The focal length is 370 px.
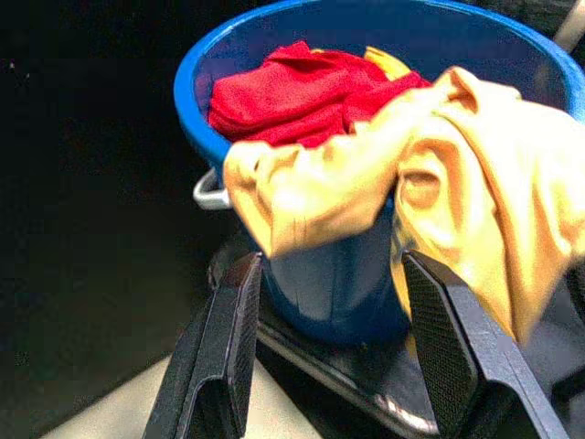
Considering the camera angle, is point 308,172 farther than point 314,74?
No

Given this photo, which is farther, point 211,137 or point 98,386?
point 98,386

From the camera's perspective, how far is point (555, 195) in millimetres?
180

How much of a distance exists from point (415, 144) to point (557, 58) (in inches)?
7.82

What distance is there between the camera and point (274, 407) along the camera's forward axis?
2.273ft

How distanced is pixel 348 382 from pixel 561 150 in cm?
28.5

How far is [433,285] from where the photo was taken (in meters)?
0.089

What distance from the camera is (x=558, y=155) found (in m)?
0.189

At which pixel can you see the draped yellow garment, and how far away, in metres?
(439, 193), 0.187 metres

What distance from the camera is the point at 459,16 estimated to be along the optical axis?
365 millimetres

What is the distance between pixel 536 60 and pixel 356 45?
0.179 meters

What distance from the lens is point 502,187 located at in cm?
17.9

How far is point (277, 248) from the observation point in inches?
7.61

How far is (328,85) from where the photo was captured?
0.355m

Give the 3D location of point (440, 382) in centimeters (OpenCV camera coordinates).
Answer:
(3.4, 3.8, 8.4)

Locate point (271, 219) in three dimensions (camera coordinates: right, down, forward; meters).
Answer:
(-0.012, 0.002, 0.197)

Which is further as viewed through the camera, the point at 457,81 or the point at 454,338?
the point at 457,81

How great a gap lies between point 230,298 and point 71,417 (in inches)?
31.72
